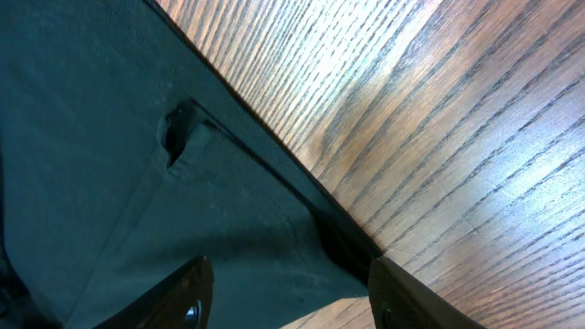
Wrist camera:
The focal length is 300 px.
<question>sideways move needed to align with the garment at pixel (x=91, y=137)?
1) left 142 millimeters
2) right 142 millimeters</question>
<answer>1)</answer>
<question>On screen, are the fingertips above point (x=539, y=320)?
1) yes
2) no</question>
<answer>1)</answer>
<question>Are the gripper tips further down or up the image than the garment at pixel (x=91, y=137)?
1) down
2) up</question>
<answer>1)</answer>
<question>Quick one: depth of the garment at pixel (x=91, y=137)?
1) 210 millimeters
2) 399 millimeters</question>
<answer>1)</answer>
